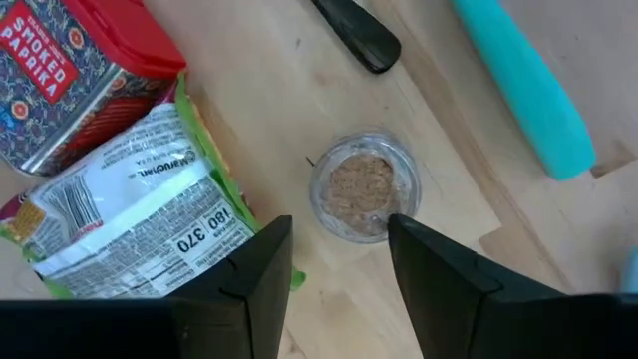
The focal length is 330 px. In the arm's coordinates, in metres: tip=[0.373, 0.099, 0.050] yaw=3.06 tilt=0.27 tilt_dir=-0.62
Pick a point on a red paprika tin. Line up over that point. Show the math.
Red paprika tin: at (71, 69)
Where the gripper would land: (350, 228)
Error right in the picture ≈ -0.115 m
Error up in the picture ≈ 0.056 m
Picture right, in the arm's axes = (cos(yaw), sin(yaw)) = (cos(3.06), sin(3.06)) = (-0.997, 0.082)
Picture up, in the arm's axes = (-sin(yaw), cos(yaw)) = (-0.082, -0.997)
Move = error right · picture right + error up · picture up = -0.115 · (-0.997, 0.082) + 0.056 · (-0.082, -0.997) = (0.110, -0.065) m
New position = tip + move = (0.373, 0.099) + (0.110, -0.065) = (0.483, 0.034) m
Distance to move = √(0.110² + (-0.065)²) = 0.128 m
Lined up to begin with (within 0.02 m)? 0.128 ≥ 0.02, so no
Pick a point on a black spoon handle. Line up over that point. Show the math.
Black spoon handle: at (359, 36)
Where the gripper would land: (350, 228)
Error right in the picture ≈ -0.005 m (measured parallel to the ground, though from here the point appears right of the landing spot)
Error up in the picture ≈ 0.073 m
Picture right, in the arm's axes = (cos(yaw), sin(yaw)) = (cos(3.06), sin(3.06)) = (-0.997, 0.082)
Picture up, in the arm's axes = (-sin(yaw), cos(yaw)) = (-0.082, -0.997)
Move = error right · picture right + error up · picture up = -0.005 · (-0.997, 0.082) + 0.073 · (-0.082, -0.997) = (-0.001, -0.073) m
New position = tip + move = (0.373, 0.099) + (-0.001, -0.073) = (0.372, 0.026) m
Distance to move = √((-0.001)² + (-0.073)²) = 0.073 m
Lined up to begin with (within 0.02 m)? 0.073 ≥ 0.02, so no
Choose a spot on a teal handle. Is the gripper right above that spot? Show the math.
Teal handle: at (528, 90)
Where the gripper would land: (350, 228)
Error right in the picture ≈ 0.066 m
Error up in the picture ≈ 0.049 m
Picture right, in the arm's axes = (cos(yaw), sin(yaw)) = (cos(3.06), sin(3.06)) = (-0.997, 0.082)
Picture up, in the arm's axes = (-sin(yaw), cos(yaw)) = (-0.082, -0.997)
Move = error right · picture right + error up · picture up = 0.066 · (-0.997, 0.082) + 0.049 · (-0.082, -0.997) = (-0.070, -0.043) m
New position = tip + move = (0.373, 0.099) + (-0.070, -0.043) = (0.303, 0.056) m
Distance to move = √((-0.070)² + (-0.043)²) = 0.082 m
Lined up (within 0.02 m)? 0.082 ≥ 0.02, so no
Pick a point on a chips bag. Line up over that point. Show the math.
Chips bag: at (140, 219)
Where the gripper would land: (350, 228)
Error right in the picture ≈ -0.092 m
Error up in the picture ≈ -0.007 m (measured parallel to the ground, though from here the point appears above the landing spot)
Picture right, in the arm's axes = (cos(yaw), sin(yaw)) = (cos(3.06), sin(3.06)) = (-0.997, 0.082)
Picture up, in the arm's axes = (-sin(yaw), cos(yaw)) = (-0.082, -0.997)
Move = error right · picture right + error up · picture up = -0.092 · (-0.997, 0.082) + (-0.007) · (-0.082, -0.997) = (0.092, -0.001) m
New position = tip + move = (0.373, 0.099) + (0.092, -0.001) = (0.465, 0.098) m
Distance to move = √(0.092² + (-0.001)²) = 0.092 m
Lined up to begin with (within 0.02 m)? 0.092 ≥ 0.02, so no
